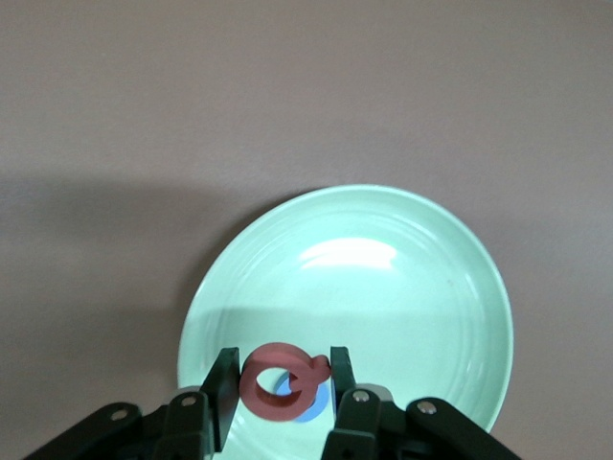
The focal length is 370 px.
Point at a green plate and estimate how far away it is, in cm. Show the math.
Position in the image: (367, 268)
Edges: (206, 275), (511, 318)
Span in pixels = √((511 − 206)² + (318 − 275)²) = 308 px
Actual span ≈ 18.3 cm
Depth = focal length × actual span / span in pixels = 370 × 18.3 / 308 = 22.0 cm
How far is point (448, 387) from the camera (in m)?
0.235
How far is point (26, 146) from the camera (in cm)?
19.4
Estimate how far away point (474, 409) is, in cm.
23.1
